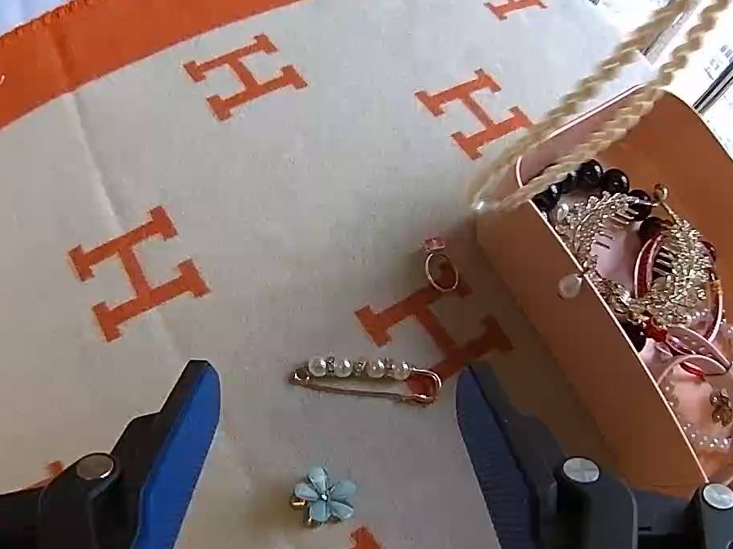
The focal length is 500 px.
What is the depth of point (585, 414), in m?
0.176
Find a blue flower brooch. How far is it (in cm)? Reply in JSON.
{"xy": [323, 496], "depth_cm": 15.2}
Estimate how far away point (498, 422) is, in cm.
8.8
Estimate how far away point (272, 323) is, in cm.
18.3
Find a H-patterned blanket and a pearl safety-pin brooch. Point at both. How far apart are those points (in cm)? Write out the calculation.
H-patterned blanket: pixel (141, 152), depth ≈ 20.7 cm
Pearl safety-pin brooch: pixel (365, 379), depth ≈ 17.7 cm
Offset across the image ≈ 13.3 cm
Depth offset = 20.7 − 17.7 = 3.0 cm
Distance = √(offset across the image² + depth offset²) = √(13.3² + 3.0²) = 13.6 cm
